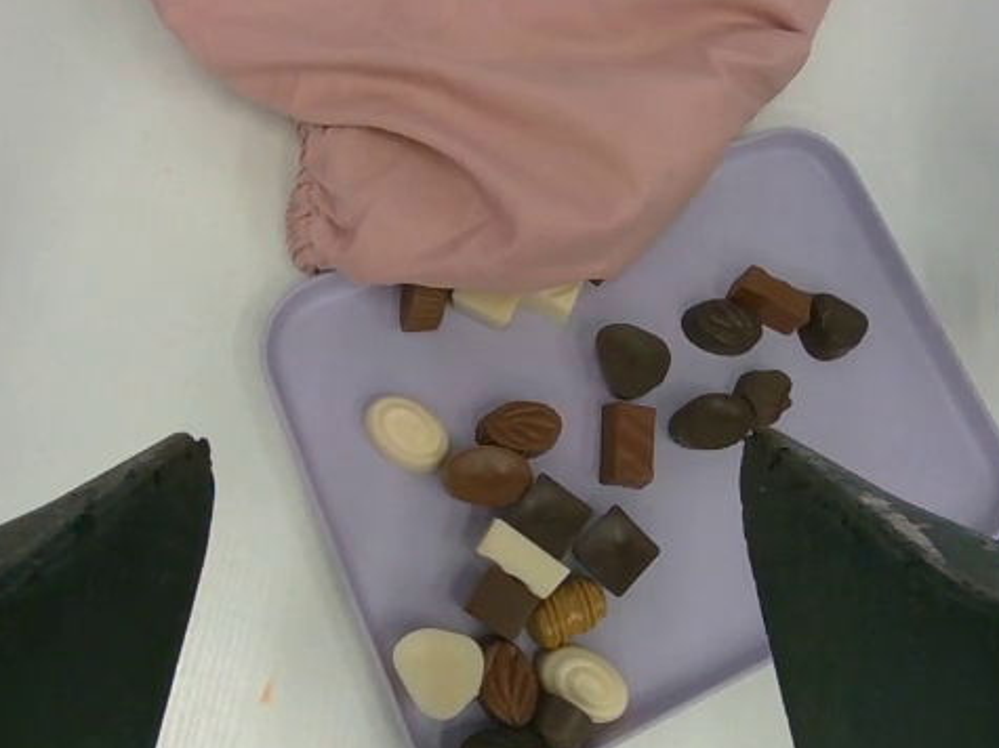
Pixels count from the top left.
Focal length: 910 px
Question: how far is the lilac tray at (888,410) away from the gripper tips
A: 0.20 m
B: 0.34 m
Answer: B

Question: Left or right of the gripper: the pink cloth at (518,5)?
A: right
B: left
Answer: A

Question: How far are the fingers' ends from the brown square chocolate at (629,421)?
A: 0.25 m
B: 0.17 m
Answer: A

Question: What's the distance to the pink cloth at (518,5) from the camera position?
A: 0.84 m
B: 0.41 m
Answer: B

